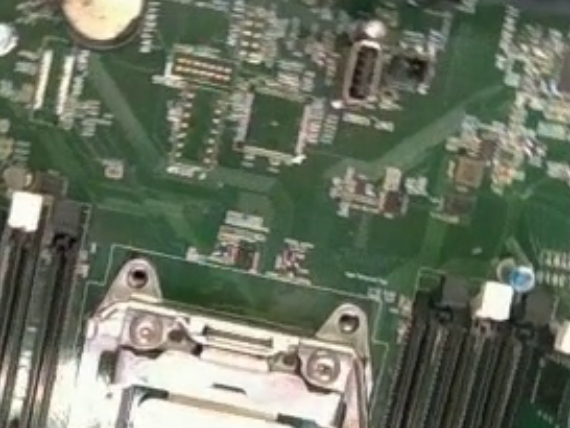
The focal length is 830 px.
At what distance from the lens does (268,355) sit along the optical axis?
214 millimetres

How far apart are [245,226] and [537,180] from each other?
77 millimetres

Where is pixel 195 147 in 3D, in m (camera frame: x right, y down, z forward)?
(-0.023, -0.017, 0.213)

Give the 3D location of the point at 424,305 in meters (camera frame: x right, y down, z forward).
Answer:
(0.036, 0.024, 0.222)

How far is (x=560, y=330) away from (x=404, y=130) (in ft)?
0.205

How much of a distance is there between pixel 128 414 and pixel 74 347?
2.2 centimetres

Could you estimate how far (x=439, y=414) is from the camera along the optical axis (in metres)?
0.223

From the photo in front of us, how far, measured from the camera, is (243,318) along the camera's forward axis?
0.217 meters

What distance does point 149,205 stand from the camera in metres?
0.212

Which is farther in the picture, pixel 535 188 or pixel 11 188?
pixel 535 188

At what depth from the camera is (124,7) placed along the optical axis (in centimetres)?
20.2

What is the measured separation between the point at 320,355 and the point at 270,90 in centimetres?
6.9

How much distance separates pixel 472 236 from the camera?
8.86 inches

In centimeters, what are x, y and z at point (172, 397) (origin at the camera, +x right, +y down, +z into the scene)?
(-2.9, 4.7, 21.0)

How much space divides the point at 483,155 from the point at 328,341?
0.062 metres

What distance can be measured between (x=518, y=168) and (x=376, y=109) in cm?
4.0

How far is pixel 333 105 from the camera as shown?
21.8cm

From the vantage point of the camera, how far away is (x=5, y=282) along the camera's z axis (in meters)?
0.205

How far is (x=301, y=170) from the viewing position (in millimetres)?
218
